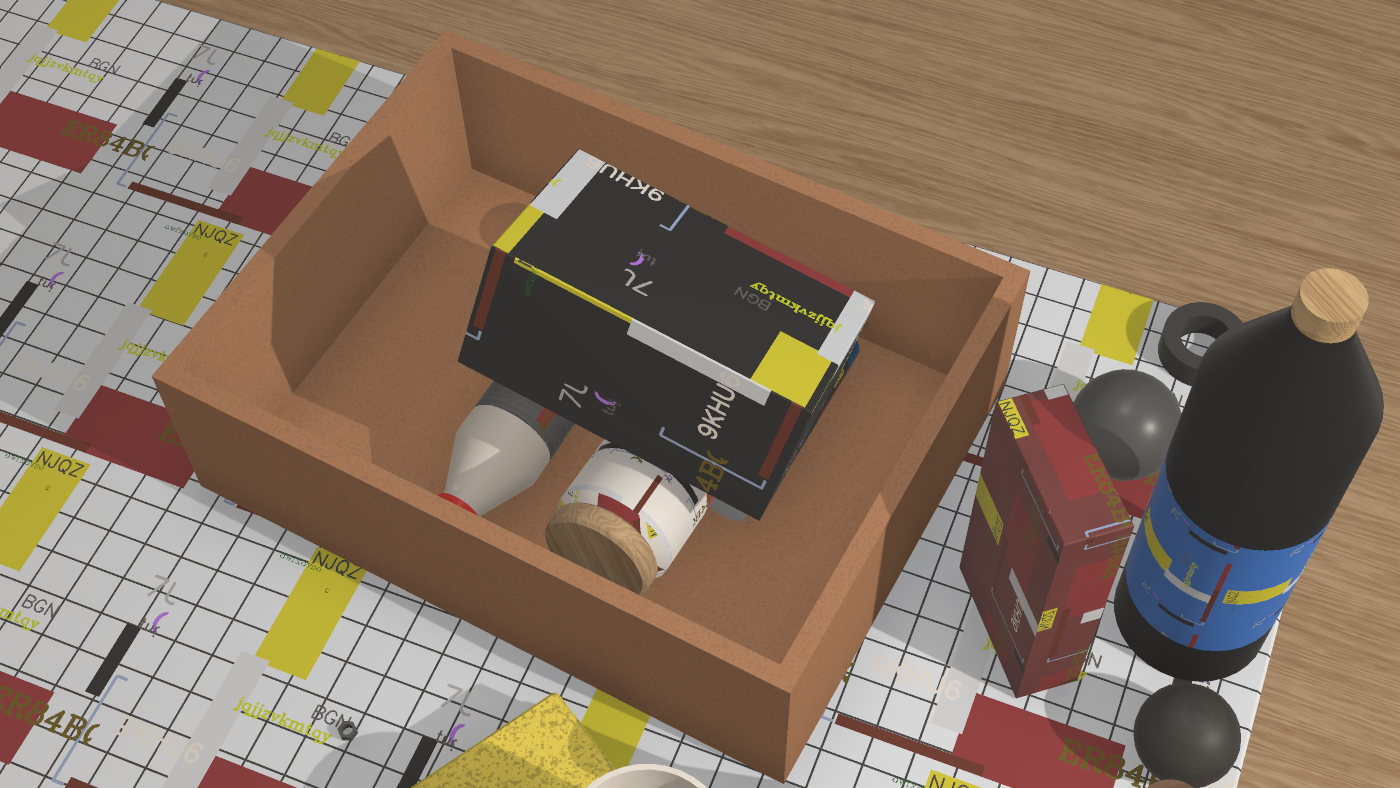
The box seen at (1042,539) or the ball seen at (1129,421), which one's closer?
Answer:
box
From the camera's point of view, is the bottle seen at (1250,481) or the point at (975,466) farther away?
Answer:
point at (975,466)
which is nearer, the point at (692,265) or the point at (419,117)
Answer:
point at (692,265)
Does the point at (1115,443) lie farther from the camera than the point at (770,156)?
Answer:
no
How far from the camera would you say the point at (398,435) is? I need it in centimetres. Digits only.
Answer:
117.3
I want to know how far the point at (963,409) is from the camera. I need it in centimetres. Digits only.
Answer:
107.9
